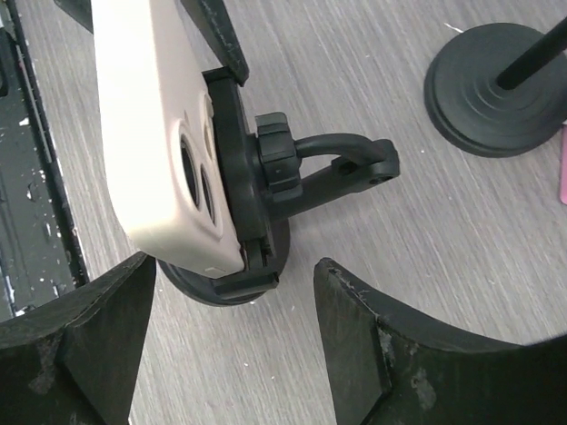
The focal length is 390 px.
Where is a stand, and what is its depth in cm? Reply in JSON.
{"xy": [499, 99], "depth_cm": 30.7}
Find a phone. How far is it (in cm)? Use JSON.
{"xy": [162, 167], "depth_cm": 7.4}
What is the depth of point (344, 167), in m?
0.18
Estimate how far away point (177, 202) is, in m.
0.08
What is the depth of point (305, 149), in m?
0.14
